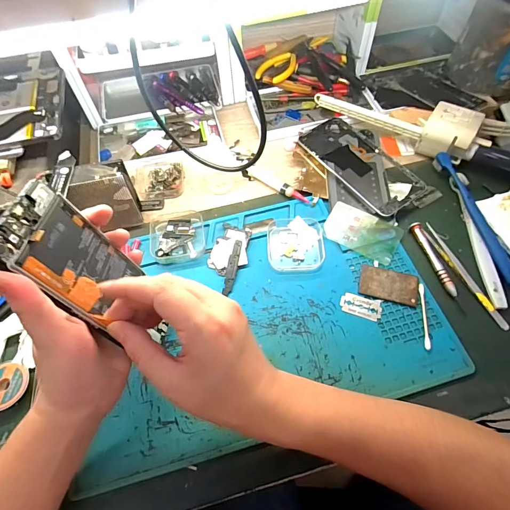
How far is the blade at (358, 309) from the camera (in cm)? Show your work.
Edges: (339, 301), (382, 312)
Physical size across the view: about 4.7 cm
Apparent size = sqrt((382 - 339)^2 + (312 - 301)^2) = 44 px
Focal length: about 340 px
Distance = focal length * physical size / apparent size = 340 * 4.7 / 44 = 36.3 cm
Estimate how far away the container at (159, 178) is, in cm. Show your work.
Edges: (133, 180), (184, 180)
Physical size across the view: about 6.8 cm
Apparent size = 184 - 133 = 51 px
Distance = focal length * physical size / apparent size = 340 * 6.8 / 51 = 45.3 cm
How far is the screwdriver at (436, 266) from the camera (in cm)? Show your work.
Edges: (411, 224), (464, 312)
Physical size across the view: about 11.5 cm
Apparent size = sqrt((464 - 411)^2 + (312 - 224)^2) = 103 px
Distance = focal length * physical size / apparent size = 340 * 11.5 / 103 = 38.0 cm
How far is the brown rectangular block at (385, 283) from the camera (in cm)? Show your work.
Edges: (359, 279), (418, 292)
Physical size across the view: about 6.6 cm
Apparent size = sqrt((418 - 359)^2 + (292 - 279)^2) = 60 px
Distance = focal length * physical size / apparent size = 340 * 6.6 / 60 = 37.4 cm
